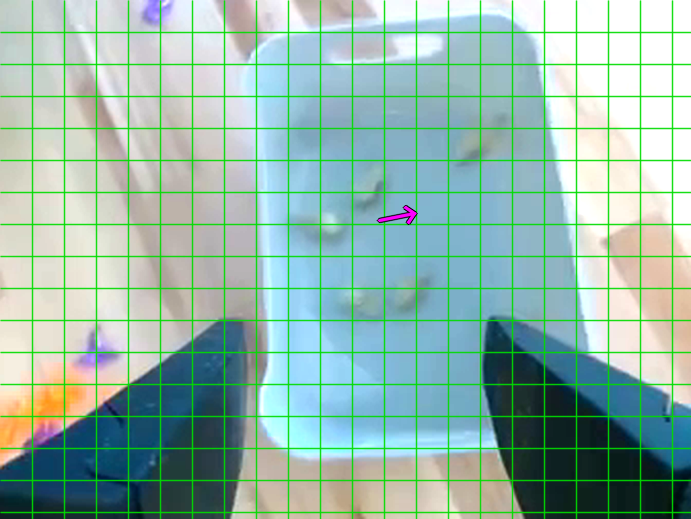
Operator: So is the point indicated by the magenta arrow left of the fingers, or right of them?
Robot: Right.
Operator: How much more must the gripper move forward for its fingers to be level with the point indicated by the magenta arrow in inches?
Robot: 10.1 inches.
